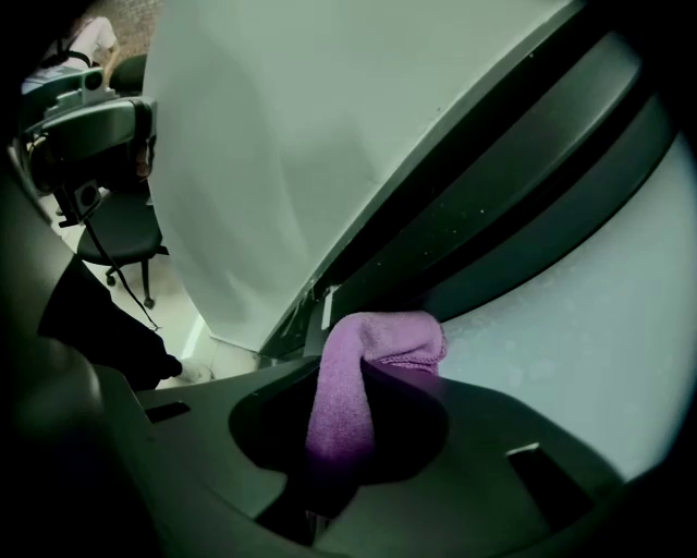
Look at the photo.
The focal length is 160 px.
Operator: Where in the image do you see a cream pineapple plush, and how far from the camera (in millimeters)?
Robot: Not in this picture
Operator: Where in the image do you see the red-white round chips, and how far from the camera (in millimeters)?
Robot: Not in frame
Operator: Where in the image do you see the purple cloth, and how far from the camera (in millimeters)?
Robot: [368, 346], 102 millimeters
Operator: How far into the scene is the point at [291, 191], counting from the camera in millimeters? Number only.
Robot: 156
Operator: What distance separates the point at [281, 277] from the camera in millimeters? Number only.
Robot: 257
